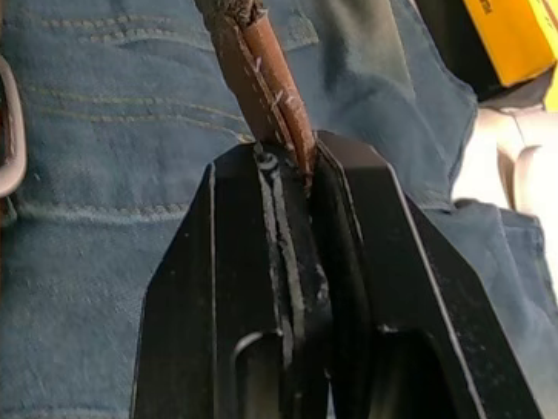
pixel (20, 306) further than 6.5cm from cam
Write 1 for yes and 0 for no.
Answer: 1
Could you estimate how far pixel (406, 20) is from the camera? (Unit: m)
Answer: 0.441m
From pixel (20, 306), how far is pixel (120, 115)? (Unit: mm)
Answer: 75mm
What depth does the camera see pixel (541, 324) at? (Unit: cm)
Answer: 41.4cm
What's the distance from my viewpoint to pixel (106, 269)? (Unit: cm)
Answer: 17.0cm
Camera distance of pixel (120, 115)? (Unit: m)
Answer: 0.197m
